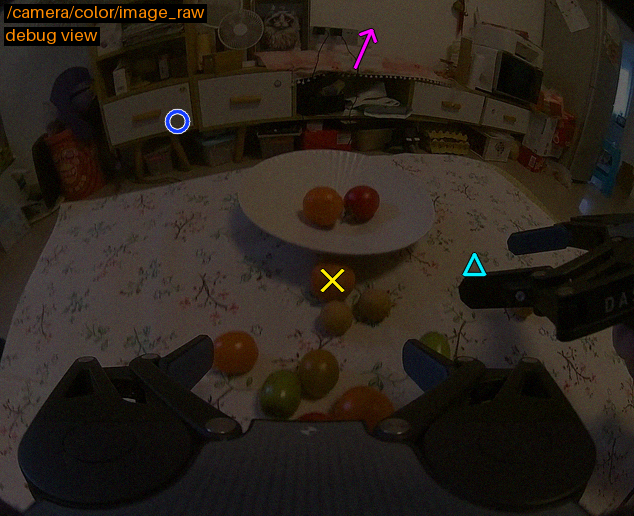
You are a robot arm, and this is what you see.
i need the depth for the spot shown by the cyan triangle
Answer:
28.4 centimeters
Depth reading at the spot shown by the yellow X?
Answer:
23.7 centimeters
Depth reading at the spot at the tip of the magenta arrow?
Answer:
107.3 centimeters
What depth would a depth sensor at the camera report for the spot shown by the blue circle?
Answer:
96.0 centimeters
